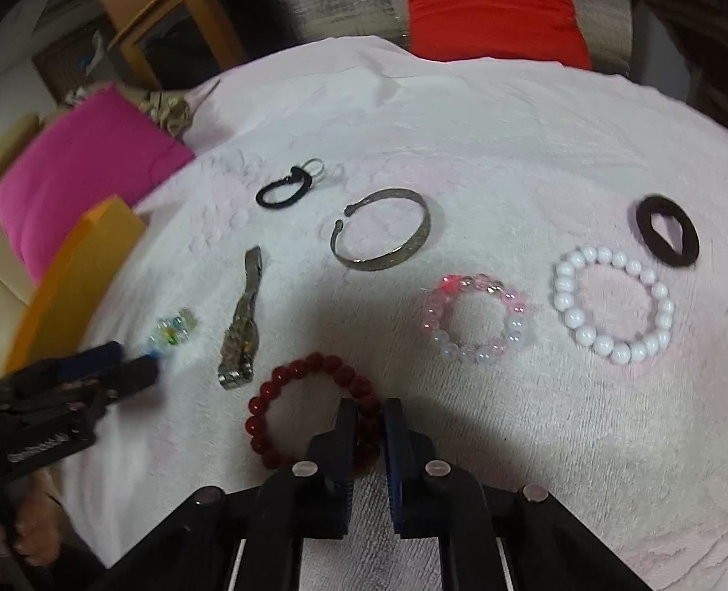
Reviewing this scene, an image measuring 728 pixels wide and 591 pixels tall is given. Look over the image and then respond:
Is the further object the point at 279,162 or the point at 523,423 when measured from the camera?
the point at 279,162

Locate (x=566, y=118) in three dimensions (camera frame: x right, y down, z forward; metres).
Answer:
(0.188, -0.172, 0.218)

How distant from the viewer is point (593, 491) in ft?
0.255

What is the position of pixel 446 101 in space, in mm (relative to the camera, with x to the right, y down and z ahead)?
(86, -207, 282)

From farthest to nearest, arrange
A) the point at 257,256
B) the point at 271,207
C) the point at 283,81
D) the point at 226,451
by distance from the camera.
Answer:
the point at 283,81, the point at 271,207, the point at 257,256, the point at 226,451

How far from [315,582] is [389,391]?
3.54 inches

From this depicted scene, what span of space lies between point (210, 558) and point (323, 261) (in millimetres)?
161

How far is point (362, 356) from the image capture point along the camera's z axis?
5.53 inches

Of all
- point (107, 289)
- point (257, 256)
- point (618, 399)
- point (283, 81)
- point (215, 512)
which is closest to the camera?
point (215, 512)

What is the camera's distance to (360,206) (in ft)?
0.665

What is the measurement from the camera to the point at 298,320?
165 millimetres

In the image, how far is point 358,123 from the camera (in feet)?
0.963

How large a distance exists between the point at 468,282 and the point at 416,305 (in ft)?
0.089

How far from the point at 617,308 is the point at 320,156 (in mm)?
255

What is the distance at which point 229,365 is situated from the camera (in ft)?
0.504

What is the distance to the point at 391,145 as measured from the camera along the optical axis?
0.793 feet

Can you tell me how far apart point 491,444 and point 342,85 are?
465 mm

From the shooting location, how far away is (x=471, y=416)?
0.364 feet

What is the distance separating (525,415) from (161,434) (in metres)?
0.190

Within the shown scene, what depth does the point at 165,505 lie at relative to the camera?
121mm

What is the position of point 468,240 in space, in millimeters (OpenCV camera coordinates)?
(55, -29, 159)

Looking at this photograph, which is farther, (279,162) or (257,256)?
(279,162)

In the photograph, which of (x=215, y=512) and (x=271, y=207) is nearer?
(x=215, y=512)
